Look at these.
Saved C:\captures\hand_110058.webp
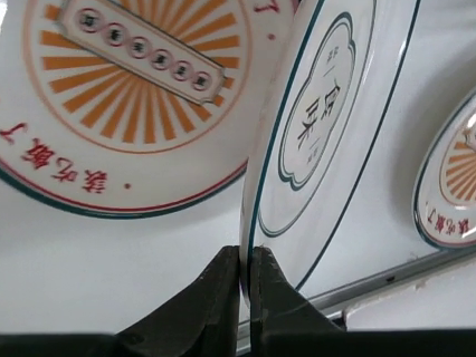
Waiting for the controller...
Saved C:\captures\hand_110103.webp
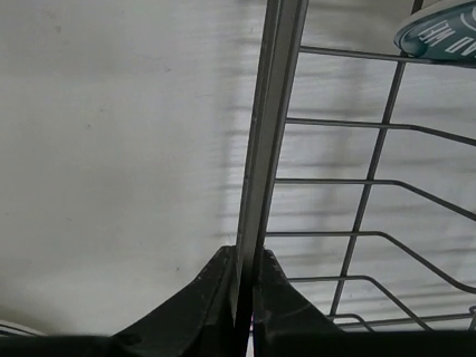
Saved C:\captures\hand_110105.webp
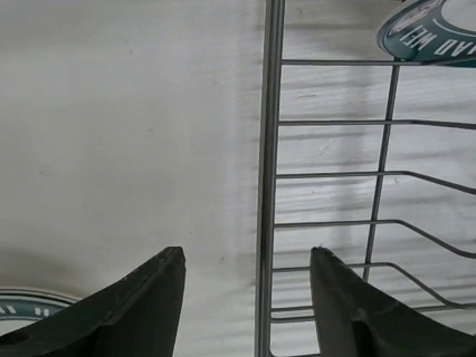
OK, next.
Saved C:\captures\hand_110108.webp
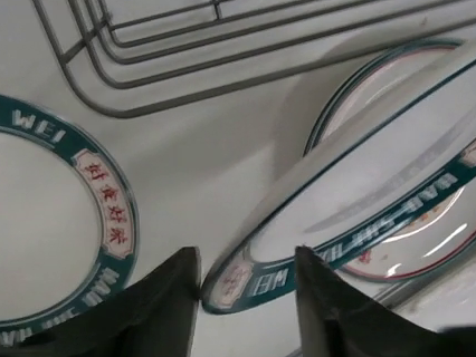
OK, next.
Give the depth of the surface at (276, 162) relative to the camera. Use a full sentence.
From the lens, the surface at (276, 162) is about 33.2 cm away.

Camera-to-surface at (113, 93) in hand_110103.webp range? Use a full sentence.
Seen from the camera, the surface at (113, 93) in hand_110103.webp lies at a depth of 19.1 cm.

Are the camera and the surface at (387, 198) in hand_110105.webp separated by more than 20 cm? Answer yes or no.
Yes.

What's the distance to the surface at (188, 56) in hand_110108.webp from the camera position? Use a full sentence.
The z-distance from the camera to the surface at (188, 56) in hand_110108.webp is 29.0 cm.

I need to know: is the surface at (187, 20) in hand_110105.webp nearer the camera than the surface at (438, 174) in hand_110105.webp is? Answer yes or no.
Yes.

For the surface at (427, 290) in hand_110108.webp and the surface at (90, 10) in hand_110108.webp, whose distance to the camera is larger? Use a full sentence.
Comparing the surface at (427, 290) in hand_110108.webp with the surface at (90, 10) in hand_110108.webp, the object at greater depth is the surface at (427, 290) in hand_110108.webp.

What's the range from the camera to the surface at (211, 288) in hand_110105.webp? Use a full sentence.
Along the camera's viewing axis, the surface at (211, 288) in hand_110105.webp is 28.7 cm out.

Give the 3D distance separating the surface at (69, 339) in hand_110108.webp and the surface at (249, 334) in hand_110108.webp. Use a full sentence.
The direct distance between the surface at (69, 339) in hand_110108.webp and the surface at (249, 334) in hand_110108.webp works out to 33.1 cm.

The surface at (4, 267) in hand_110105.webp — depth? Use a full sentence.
From the look of it, the surface at (4, 267) in hand_110105.webp is 26.4 cm from the camera.

